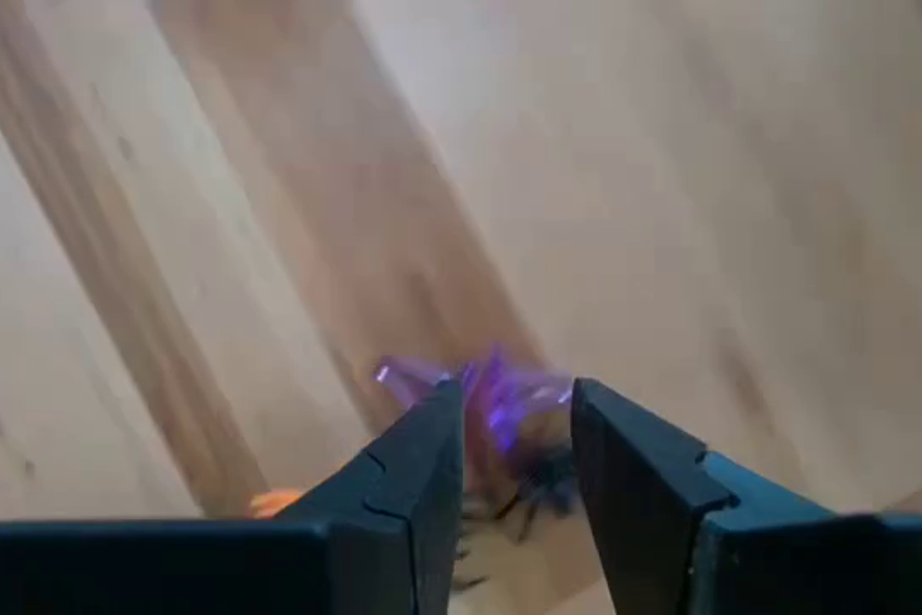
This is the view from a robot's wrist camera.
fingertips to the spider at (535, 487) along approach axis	1 centimetre
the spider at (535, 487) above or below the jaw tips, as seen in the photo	below
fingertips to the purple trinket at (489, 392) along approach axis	2 centimetres
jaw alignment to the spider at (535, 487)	0 centimetres right, 3 centimetres down
